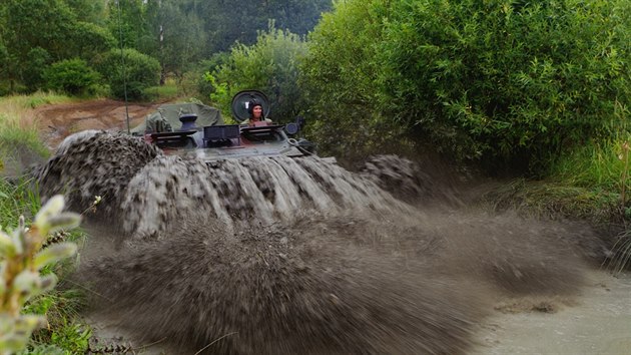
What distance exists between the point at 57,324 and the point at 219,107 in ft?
61.4

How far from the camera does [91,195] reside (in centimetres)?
628

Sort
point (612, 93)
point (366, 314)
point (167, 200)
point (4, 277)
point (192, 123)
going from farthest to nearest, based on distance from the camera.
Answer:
point (192, 123), point (612, 93), point (167, 200), point (366, 314), point (4, 277)

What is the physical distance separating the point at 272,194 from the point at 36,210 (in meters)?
2.17

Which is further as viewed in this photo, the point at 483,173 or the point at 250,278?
the point at 483,173

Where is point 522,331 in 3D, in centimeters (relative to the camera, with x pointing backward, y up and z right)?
(-457, -108, 145)

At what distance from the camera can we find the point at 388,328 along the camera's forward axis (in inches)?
166

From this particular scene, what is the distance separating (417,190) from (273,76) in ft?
39.4

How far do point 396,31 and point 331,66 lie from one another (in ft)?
22.5

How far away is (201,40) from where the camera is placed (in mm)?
38219

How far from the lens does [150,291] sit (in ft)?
15.5

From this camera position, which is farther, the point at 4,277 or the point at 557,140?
the point at 557,140

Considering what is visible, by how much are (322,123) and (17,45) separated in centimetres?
1585

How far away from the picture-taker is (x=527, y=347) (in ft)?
14.1

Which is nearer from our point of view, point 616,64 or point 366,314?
point 366,314

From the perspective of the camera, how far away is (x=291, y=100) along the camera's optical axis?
60.1 feet

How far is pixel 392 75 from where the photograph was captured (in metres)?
8.79

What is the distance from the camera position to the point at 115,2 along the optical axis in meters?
39.2

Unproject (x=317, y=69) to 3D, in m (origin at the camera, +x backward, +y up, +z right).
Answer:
(-15.67, 2.59, 0.04)

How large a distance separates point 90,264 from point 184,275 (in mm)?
898

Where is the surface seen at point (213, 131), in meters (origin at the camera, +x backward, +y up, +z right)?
(-8.81, 0.62, -1.38)

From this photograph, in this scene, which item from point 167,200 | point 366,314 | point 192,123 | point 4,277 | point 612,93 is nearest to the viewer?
point 4,277

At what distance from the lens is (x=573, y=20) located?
7305 mm
